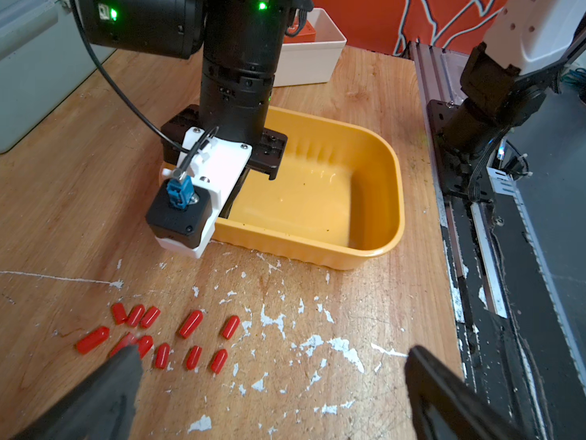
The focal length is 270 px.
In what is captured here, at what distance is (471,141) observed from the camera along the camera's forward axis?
0.416m

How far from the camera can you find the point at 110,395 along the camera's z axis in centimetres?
7.8

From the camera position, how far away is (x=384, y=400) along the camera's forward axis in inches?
9.96

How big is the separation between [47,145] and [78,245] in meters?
0.155

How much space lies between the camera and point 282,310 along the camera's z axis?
273mm

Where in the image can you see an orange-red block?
(303, 30)

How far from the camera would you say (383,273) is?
0.315 m

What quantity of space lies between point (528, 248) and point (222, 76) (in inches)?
16.24

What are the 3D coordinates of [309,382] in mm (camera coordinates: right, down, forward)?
(13, 134, 247)

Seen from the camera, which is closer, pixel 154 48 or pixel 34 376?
pixel 154 48

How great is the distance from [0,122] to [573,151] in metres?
0.836

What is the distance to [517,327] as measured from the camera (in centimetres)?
31.3

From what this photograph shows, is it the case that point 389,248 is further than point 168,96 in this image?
No

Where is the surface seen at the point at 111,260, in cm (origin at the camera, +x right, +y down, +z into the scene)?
(-18.8, 3.9, 26.3)

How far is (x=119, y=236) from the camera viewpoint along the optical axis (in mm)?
277

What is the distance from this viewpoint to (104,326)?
0.234 meters

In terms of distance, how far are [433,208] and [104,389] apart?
0.392 meters

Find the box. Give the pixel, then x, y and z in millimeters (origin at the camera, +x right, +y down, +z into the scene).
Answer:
(395, 190), at (106, -30, 292)

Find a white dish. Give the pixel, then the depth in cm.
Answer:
(313, 56), 43.2 cm
